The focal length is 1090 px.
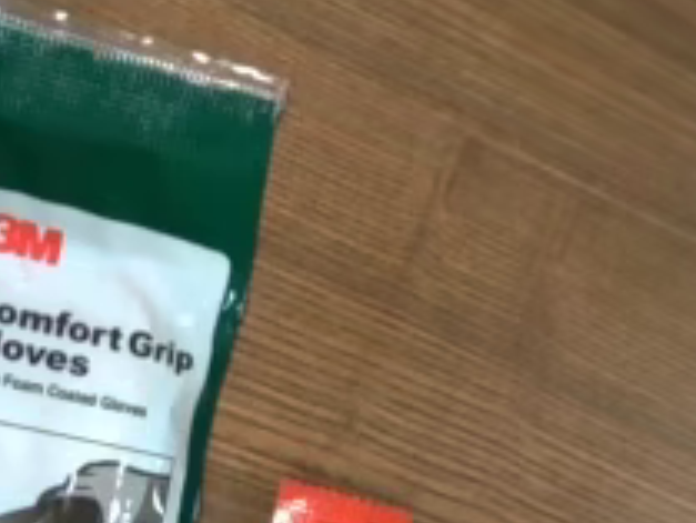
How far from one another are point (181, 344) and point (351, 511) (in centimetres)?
5.7

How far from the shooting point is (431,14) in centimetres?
28.1

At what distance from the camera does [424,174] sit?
27.5 centimetres

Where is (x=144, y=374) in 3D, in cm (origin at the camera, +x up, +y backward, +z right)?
(-2.4, -22.9, -4.4)

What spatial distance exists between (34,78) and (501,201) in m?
0.119

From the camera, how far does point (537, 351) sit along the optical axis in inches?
11.04

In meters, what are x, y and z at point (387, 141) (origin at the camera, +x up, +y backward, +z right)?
(0.029, -0.272, 0.010)

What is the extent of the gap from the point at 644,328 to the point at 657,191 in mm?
38

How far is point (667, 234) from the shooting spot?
11.80 inches

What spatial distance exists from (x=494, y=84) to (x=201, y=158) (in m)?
0.083

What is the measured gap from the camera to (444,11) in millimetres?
283

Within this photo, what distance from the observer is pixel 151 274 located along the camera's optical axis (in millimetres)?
235

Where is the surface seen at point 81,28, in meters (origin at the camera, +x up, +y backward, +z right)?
(0.052, -0.246, -0.060)

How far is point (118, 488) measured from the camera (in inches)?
8.78

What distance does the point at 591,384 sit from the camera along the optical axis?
0.285 metres

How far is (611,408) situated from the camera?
0.286m
